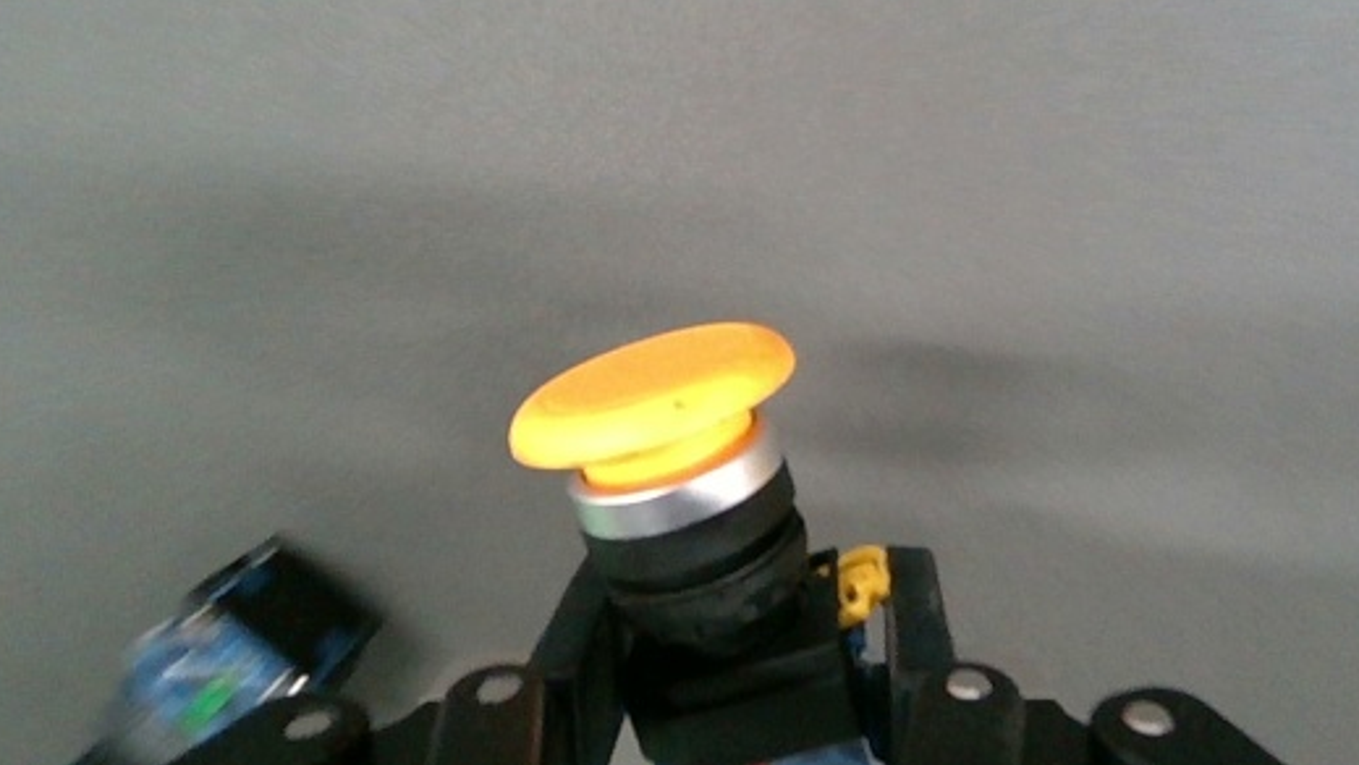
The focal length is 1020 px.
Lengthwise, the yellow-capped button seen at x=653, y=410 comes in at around 39 millimeters.
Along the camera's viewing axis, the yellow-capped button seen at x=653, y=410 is 134 millimeters out.
